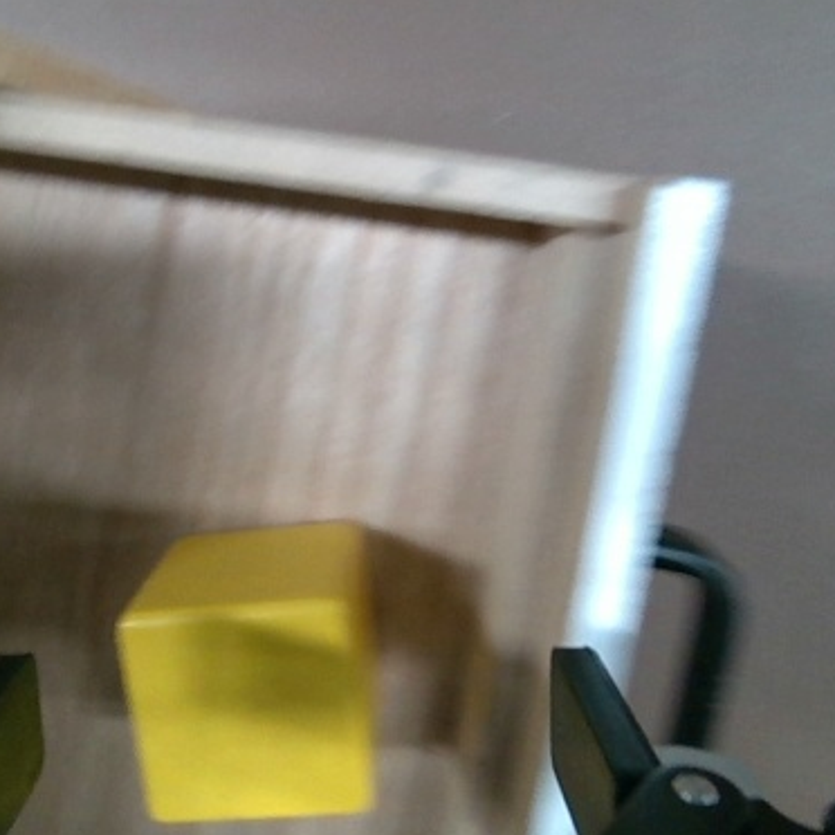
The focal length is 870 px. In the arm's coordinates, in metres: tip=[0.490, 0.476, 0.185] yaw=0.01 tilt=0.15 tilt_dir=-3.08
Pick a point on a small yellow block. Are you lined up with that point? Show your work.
Small yellow block: pixel (245, 636)
Where the gripper would land: (298, 658)
Error right in the image: about -0.010 m
Error up in the image: about 0.004 m
Image right, in the arm's axes = (cos(yaw), sin(yaw)) = (cos(0.01), sin(0.01)) = (1.000, 0.010)
Image up, in the arm's axes = (-sin(yaw), cos(yaw)) = (-0.010, 1.000)
Move = error right * image right + error up * image up = -0.010 * (1.000, 0.010) + 0.004 * (-0.010, 1.000) = (-0.010, 0.004) m
Goal = tip + move = (0.490, 0.476) + (-0.010, 0.004) = (0.480, 0.480) m
Distance to move = sqrt((-0.010)^2 + 0.004^2) = 0.011 m
Lined up (within 0.02 m)? 0.011 < 0.02, so yes
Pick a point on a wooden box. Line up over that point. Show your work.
Wooden box: pixel (126, 324)
Where the gripper would land: (298, 658)
Error right in the image: about -0.050 m
Error up in the image: about 0.061 m
Image right, in the arm's axes = (cos(yaw), sin(yaw)) = (cos(0.01), sin(0.01)) = (1.000, 0.010)
Image up, in the arm's axes = (-sin(yaw), cos(yaw)) = (-0.010, 1.000)
Move = error right * image right + error up * image up = -0.050 * (1.000, 0.010) + 0.061 * (-0.010, 1.000) = (-0.051, 0.060) m
Goal = tip + move = (0.490, 0.476) + (-0.051, 0.060) = (0.439, 0.536) m
Distance to move = sqrt((-0.051)^2 + 0.060^2) = 0.079 m
Lined up before the move (within 0.02 m)? 0.079 >= 0.02, so no
